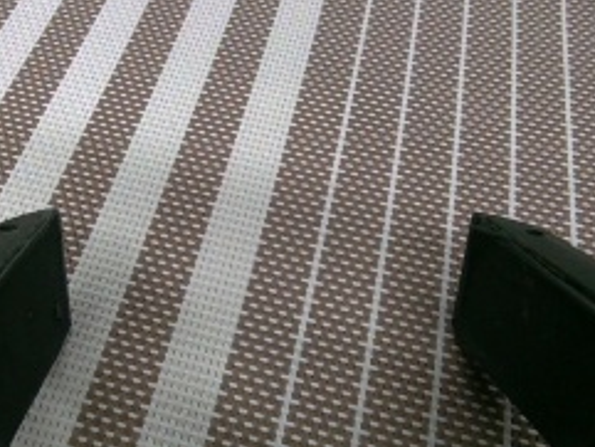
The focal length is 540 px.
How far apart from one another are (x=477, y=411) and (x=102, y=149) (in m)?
0.091

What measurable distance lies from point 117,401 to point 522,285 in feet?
0.225

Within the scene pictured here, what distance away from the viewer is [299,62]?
0.137 metres

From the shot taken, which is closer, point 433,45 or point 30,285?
point 30,285

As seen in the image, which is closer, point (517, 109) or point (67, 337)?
point (67, 337)

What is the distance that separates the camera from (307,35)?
14.2 centimetres

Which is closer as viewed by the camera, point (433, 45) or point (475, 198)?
point (475, 198)

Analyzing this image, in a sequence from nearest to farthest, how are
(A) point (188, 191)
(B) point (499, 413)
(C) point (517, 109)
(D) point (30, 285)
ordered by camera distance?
(D) point (30, 285)
(B) point (499, 413)
(A) point (188, 191)
(C) point (517, 109)

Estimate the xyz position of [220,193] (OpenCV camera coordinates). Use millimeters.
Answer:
(-17, -6, 116)

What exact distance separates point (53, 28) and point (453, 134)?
0.341 feet

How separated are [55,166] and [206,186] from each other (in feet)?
0.112

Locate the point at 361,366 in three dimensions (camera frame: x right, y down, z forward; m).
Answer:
(0.012, 0.027, 0.103)

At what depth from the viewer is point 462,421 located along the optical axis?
0.097 metres

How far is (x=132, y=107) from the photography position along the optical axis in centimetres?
12.3

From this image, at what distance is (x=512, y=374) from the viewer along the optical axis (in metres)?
0.083

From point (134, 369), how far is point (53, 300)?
2.5cm

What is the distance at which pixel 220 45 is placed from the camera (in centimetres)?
13.6

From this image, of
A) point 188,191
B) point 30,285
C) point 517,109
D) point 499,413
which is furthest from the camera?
point 517,109

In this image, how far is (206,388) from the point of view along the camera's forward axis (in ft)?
0.315

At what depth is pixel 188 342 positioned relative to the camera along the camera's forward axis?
0.327 feet

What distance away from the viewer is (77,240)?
0.106 metres

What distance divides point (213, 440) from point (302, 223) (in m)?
0.047

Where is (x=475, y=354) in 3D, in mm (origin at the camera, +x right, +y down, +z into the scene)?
(28, 21, 91)
